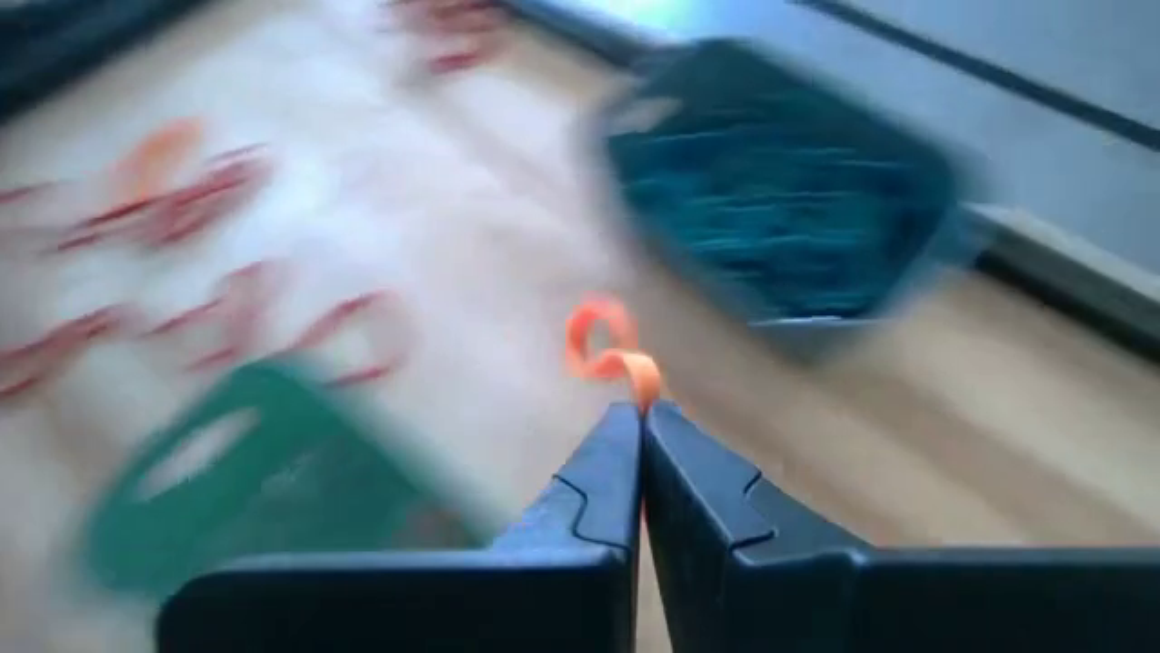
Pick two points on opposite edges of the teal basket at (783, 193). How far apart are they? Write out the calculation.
True size: about 15.2 cm
Edge pixels: (638, 83), (914, 290)
Apparent size = sqrt((914 - 638)^2 + (290 - 83)^2) = 345 px
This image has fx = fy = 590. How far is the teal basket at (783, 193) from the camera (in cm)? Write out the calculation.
Depth = focal length * true size / apparent size = 590 * 15.2 / 345 = 26.0 cm
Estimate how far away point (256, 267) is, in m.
0.317
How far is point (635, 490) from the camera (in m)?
0.071
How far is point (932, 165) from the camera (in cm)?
23.8
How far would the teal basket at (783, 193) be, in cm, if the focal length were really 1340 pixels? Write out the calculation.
Depth = focal length * true size / apparent size = 1340 * 15.2 / 345 = 59.0 cm
